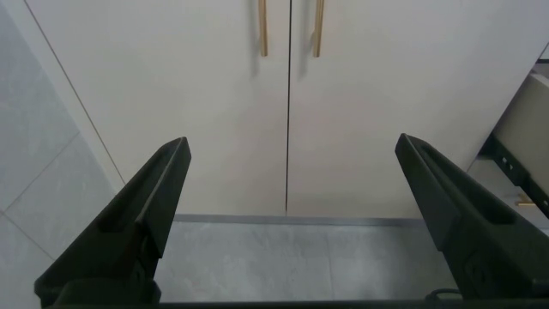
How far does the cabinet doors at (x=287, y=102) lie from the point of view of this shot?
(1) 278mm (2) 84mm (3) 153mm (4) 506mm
4
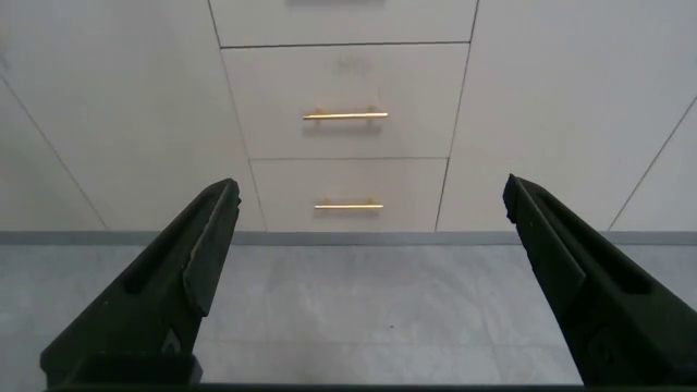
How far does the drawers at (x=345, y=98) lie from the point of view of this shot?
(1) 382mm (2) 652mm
2
